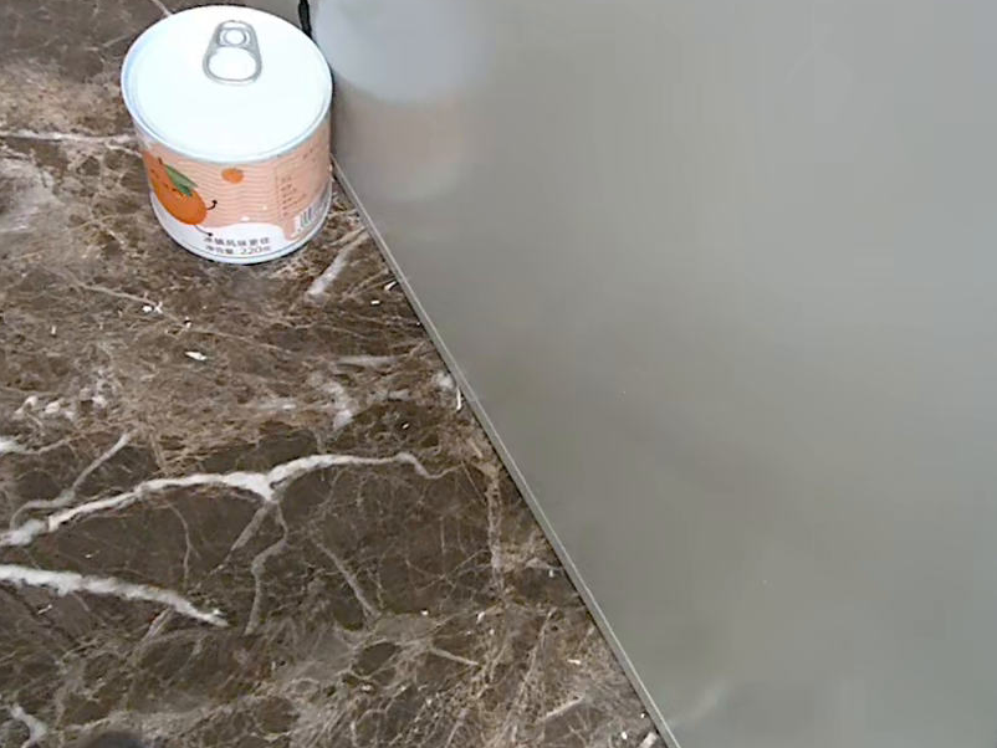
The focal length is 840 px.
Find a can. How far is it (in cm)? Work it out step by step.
Pixel: (223, 76)
Edge pixels: (143, 156), (330, 109)
Size in pixels = √((330 − 143)² + (156 − 109)²) = 193 px
True size ≈ 7.0 cm
Distance = focal length × true size / size in pixels = 840 × 7.0 / 193 = 30.5 cm
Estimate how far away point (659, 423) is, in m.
0.226
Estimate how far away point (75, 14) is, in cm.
39.8
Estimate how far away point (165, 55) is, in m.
0.320
